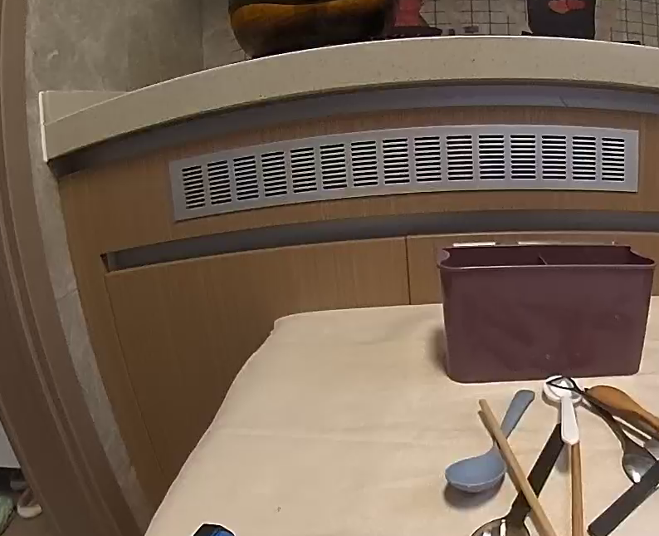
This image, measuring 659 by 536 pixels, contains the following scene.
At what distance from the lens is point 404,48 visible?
52.5 centimetres

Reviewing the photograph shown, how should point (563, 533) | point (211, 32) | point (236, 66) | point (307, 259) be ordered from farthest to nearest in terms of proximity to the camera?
point (211, 32) > point (307, 259) > point (236, 66) > point (563, 533)

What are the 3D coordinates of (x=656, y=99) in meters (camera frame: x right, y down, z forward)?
(0.364, -0.222, 0.495)

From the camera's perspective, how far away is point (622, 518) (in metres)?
0.22

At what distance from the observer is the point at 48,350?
61.6cm

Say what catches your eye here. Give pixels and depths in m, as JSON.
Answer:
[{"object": "wooden spoon", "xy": [651, 422], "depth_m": 0.285}, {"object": "blue-grey spoon", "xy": [481, 462], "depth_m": 0.288}, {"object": "wok", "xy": [309, 5], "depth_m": 0.702}, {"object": "kitchen counter", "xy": [452, 71], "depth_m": 0.522}, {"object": "maroon caddy", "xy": [547, 322], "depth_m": 0.379}]

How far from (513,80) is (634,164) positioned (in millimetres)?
177

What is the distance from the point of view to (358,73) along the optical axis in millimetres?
542

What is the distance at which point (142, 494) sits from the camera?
78.0 cm

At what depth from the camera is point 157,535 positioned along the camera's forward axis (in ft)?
0.92

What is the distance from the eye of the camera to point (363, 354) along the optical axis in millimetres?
495

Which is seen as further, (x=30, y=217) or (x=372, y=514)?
(x=30, y=217)

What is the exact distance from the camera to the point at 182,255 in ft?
2.19

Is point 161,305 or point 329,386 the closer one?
point 329,386

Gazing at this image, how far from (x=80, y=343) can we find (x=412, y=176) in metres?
0.52

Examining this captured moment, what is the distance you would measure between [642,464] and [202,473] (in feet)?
1.00

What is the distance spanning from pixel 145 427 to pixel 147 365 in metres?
0.11

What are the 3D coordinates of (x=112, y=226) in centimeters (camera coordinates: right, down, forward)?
(-30.6, -6.9, 67.3)
